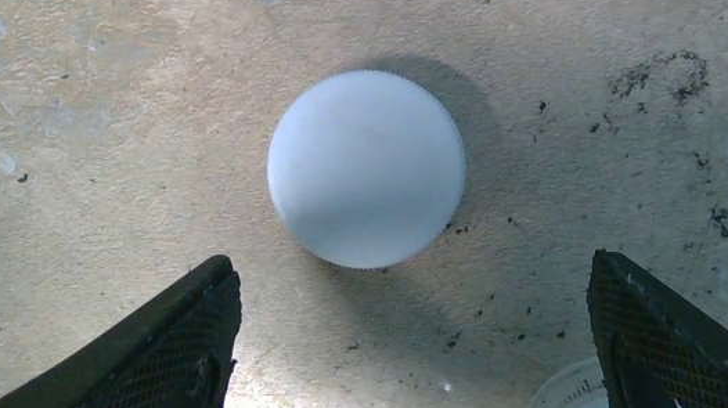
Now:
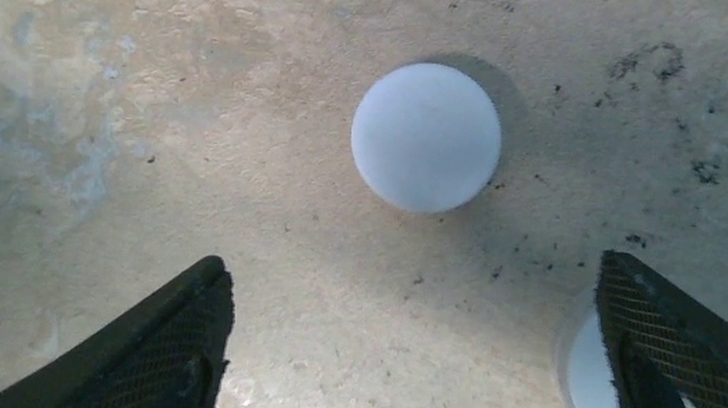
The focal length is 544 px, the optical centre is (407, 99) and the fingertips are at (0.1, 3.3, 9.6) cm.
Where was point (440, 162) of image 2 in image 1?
[384, 201]
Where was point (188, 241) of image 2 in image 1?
[67, 284]
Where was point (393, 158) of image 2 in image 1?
[322, 194]
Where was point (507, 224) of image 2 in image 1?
[468, 280]
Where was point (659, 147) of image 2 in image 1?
[670, 188]
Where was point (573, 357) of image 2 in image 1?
out of view
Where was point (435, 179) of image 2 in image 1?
[376, 222]
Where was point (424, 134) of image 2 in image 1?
[363, 164]
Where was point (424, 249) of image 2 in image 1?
[362, 307]
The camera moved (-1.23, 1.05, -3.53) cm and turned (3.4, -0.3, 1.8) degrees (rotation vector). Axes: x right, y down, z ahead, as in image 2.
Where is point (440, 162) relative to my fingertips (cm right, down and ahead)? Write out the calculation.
Same point in image 1: (384, 201)
Lens distortion: small
Corrected for the turn = (384, 201) rotated by (-3.4, 0.3, -1.8) degrees = (390, 235)
Disparity in y = 235 - 162 = 73 px
Pixels from centre = 235 - 99 = 136 px
Depth = (focal length * move down - pixels from centre * move ahead) / disparity = (544 * 1.05 - 136 * (-3.53)) / 73 = (571.2 - (-480.08)) / 73 = 1051.28 / 73 = 14.4 cm
Right of the camera = (x - centre x) * depth / focal length = (440 - 407) * 14.4 / 544 = 0.9 cm
Down from the camera = (y - centre y) * depth / focal length = (162 - 99) * 14.4 / 544 = 1.7 cm
From the fingertips = (right, down, depth) - fingertips = (0.9, 1.7, 14.4) - (0.1, 3.3, 9.6) = (0.8, -1.6, 4.8) cm
Between the fingers? no
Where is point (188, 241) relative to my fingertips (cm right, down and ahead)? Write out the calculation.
Same point in image 1: (67, 284)
Lens distortion: small
Corrected for the turn = (67, 284) rotated by (-3.4, 0.3, -1.8) degrees = (70, 331)
Disparity in x = 70 - 188 = -118 px
Pixels from centre = 70 - 407 = -337 px
Depth = (focal length * move right - pixels from centre * move ahead) / disparity = (544 * (-1.23) - (-337) * (-3.53)) / (-118) = (-669.12 - 1189.61) / (-118) = -1858.73 / (-118) = 15.8 cm
Right of the camera = (x - centre x) * depth / focal length = (188 - 407) * 15.8 / 544 = -6.4 cm
Down from the camera = (y - centre y) * depth / focal length = (241 - 99) * 15.8 / 544 = 4.1 cm
From the fingertips = (right, down, depth) - fingertips = (-6.4, 4.1, 15.8) - (0.1, 3.3, 9.6) = (-6.5, 0.8, 6.2) cm
Between the fingers? no
